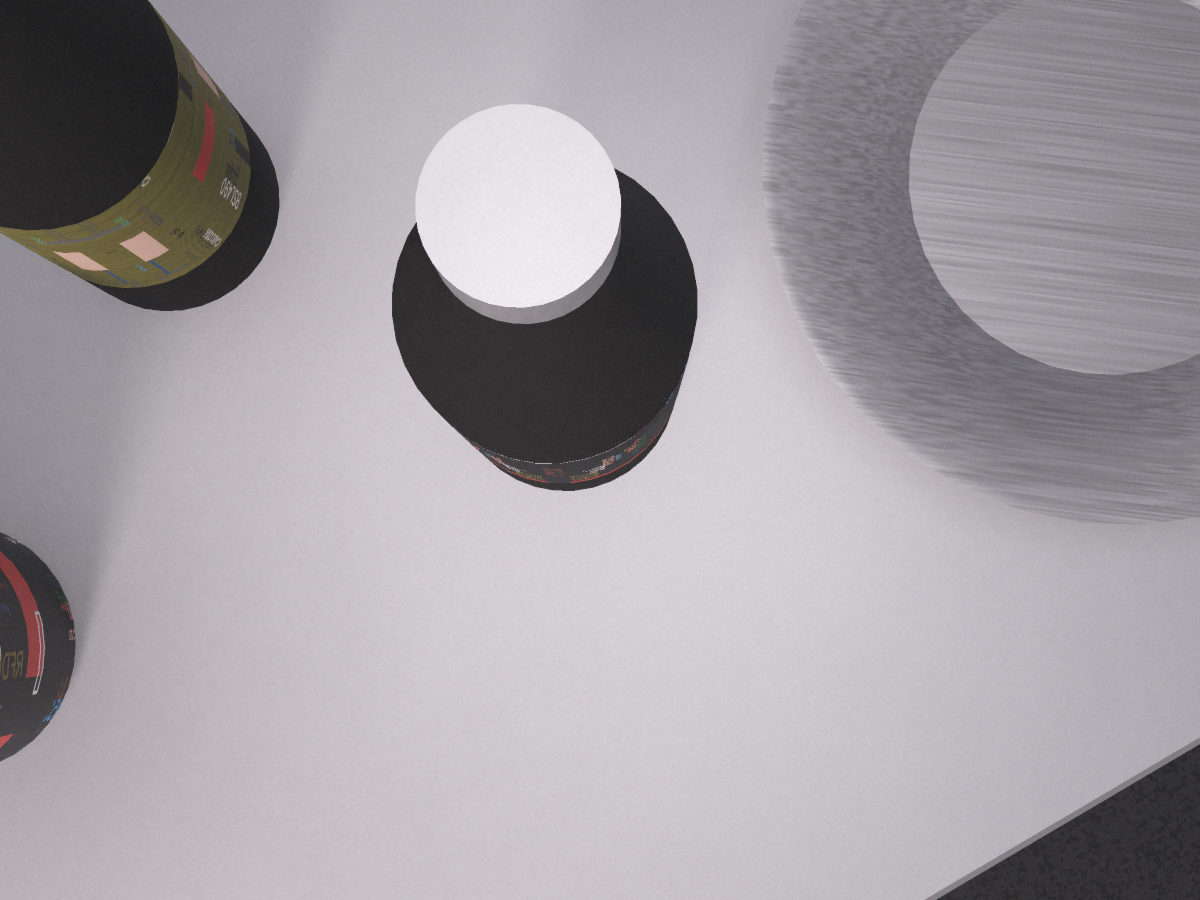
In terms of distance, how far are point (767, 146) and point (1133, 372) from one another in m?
0.115

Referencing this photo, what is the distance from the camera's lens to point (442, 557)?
19.54 inches

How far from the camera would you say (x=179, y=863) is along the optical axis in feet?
1.612

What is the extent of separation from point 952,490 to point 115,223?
0.230 meters

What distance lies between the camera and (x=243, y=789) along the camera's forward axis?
1.616ft

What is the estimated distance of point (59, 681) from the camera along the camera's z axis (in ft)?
1.576

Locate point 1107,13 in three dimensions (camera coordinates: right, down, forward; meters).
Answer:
(0.137, -0.118, 0.501)

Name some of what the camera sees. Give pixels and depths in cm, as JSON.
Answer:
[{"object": "bottle", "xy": [543, 299], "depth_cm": 26.8}]

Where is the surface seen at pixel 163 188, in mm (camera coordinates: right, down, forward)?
(-95, -57, 401)

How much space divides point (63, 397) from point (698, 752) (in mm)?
196

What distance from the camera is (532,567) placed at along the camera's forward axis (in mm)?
496

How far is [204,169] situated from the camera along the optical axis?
420 millimetres

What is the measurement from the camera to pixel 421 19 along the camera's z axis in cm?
50.7

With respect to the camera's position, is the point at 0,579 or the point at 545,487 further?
the point at 545,487

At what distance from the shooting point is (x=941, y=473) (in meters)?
0.481

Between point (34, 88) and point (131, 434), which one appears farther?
point (131, 434)

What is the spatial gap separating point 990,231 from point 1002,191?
0.037 feet
